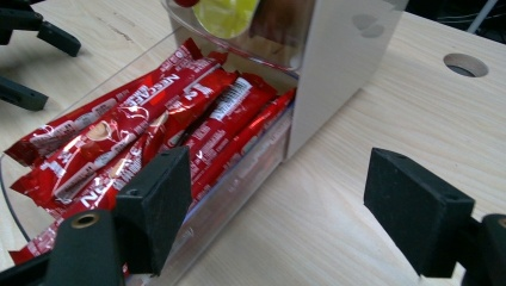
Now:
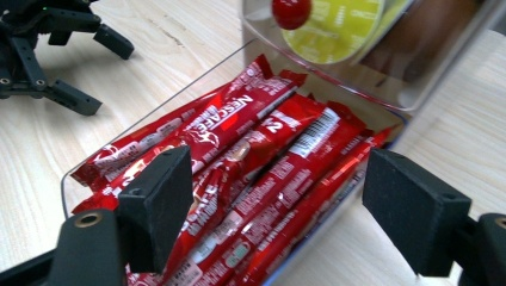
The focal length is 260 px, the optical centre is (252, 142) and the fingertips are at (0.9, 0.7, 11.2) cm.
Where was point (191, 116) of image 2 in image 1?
[124, 96]
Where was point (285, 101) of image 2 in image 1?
[207, 76]
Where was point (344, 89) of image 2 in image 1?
[253, 61]
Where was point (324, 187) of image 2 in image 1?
[234, 143]
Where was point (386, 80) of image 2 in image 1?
[282, 48]
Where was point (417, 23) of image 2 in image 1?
out of view
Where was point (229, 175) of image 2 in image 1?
[152, 139]
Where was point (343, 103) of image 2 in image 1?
[257, 74]
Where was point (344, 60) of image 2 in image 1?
[243, 32]
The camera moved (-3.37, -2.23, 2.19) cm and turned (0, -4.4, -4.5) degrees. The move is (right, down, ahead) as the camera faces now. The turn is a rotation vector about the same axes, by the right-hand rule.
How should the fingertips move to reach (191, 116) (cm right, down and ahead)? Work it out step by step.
In image 1: (124, 96)
Lens distortion: small
Without the rotation = (124, 96) rotated by (0, 4.4, 4.5) degrees = (152, 89)
Parallax in x = 152 - 191 = -39 px
Pixels from centre = 152 - 252 = -100 px
Depth = (focal length · move right - pixels from centre · move ahead) / parallax = (260 · (-3.37) - (-100) · 2.19) / (-39) = (-876.2 - (-219)) / (-39) = -657.2 / (-39) = 16.9 cm
Right of the camera = (x - centre x) · depth / focal length = (191 - 252) · 16.9 / 260 = -4.0 cm
Down from the camera = (y - centre y) · depth / focal length = (116 - 142) · 16.9 / 260 = -1.7 cm
From the fingertips = (right, down, depth) - fingertips = (-4.0, -1.7, 16.9) - (0.9, 0.7, 11.2) = (-4.9, -2.4, 5.7) cm
Would the fingertips close on that exact spot? no
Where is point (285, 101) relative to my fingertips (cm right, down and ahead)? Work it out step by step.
In image 1: (207, 76)
Lens distortion: small
Without the rotation = (207, 76) rotated by (0, 4.4, 4.5) degrees = (233, 74)
Parallax in x = 233 - 285 = -52 px
Pixels from centre = 233 - 252 = -19 px
Depth = (focal length · move right - pixels from centre · move ahead) / parallax = (260 · (-3.37) - (-19) · 2.19) / (-52) = (-876.2 - (-41.61)) / (-52) = -834.59 / (-52) = 16.0 cm
Right of the camera = (x - centre x) · depth / focal length = (285 - 252) · 16.0 / 260 = 2.0 cm
Down from the camera = (y - centre y) · depth / focal length = (101 - 142) · 16.0 / 260 = -2.5 cm
From the fingertips = (right, down, depth) - fingertips = (2.0, -2.5, 16.0) - (0.9, 0.7, 11.2) = (1.1, -3.2, 4.8) cm
Would the fingertips close on that exact spot? no
